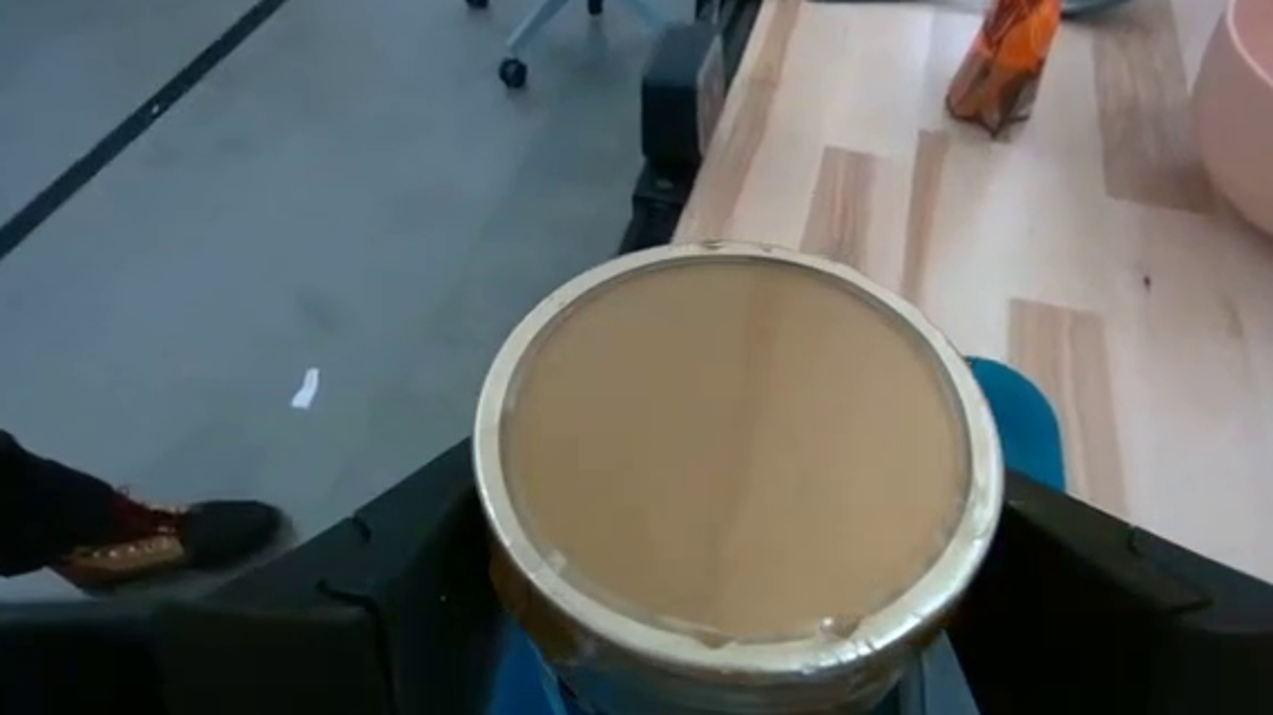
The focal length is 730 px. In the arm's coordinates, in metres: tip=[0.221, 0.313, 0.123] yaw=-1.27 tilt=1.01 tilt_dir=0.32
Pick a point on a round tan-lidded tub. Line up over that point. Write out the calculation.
Round tan-lidded tub: at (733, 465)
Where the gripper would land: (721, 461)
Offset right in the picture ≈ 0.000 m
Offset up in the picture ≈ -0.014 m
Picture right, in the arm's axes = (cos(yaw), sin(yaw)) = (cos(-1.27), sin(-1.27)) = (0.296, -0.955)
Picture up, in the arm's axes = (-sin(yaw), cos(yaw)) = (0.955, 0.296)
Move = offset right × picture right + offset up × picture up = 0.000 × (0.296, -0.955) + (-0.014) × (0.955, 0.296) = (-0.013, -0.004) m
New position = tip + move = (0.221, 0.313) + (-0.013, -0.004) = (0.208, 0.309) m
Distance to move = √((-0.013)² + (-0.004)²) = 0.014 m
Lined up already (within 0.02 m)? 0.014 < 0.02, so yes
